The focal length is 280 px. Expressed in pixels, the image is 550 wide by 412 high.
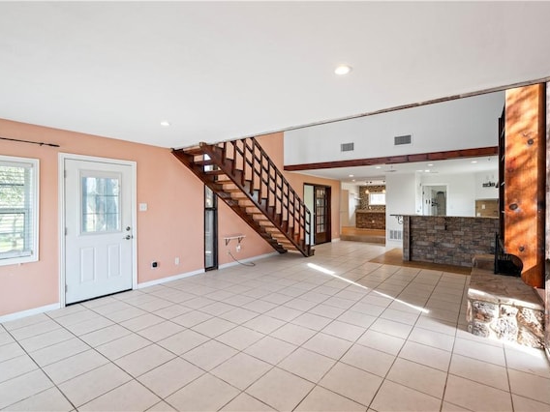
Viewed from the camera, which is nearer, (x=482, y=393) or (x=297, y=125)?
(x=482, y=393)

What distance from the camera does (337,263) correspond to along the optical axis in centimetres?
656

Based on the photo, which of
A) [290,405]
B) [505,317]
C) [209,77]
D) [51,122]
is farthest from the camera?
[51,122]

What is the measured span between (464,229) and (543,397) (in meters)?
4.66

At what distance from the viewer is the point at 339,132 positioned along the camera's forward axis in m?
7.16

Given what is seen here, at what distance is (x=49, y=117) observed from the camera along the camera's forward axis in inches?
133

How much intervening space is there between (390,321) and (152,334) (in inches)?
107

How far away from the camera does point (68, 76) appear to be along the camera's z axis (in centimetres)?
230

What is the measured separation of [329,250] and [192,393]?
21.4ft

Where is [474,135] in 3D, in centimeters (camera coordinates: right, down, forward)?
(387, -136, 541)

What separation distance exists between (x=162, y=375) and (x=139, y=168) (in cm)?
341

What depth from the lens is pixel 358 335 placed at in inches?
118

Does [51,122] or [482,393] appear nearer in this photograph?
[482,393]

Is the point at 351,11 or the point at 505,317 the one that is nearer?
the point at 351,11

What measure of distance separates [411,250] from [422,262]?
0.36 meters

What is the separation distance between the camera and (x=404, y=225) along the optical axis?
675 centimetres

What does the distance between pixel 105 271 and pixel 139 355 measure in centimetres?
219

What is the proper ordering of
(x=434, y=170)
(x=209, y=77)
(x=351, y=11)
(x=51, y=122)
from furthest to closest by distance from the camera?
(x=434, y=170)
(x=51, y=122)
(x=209, y=77)
(x=351, y=11)

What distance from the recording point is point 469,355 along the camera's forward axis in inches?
103

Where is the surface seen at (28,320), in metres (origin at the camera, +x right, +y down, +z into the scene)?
(-3.01, 1.40, 3.46)

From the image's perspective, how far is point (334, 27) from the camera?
1651mm

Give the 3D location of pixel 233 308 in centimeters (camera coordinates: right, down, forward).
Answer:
(-56, 138, 381)

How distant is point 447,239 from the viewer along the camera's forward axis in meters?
6.28
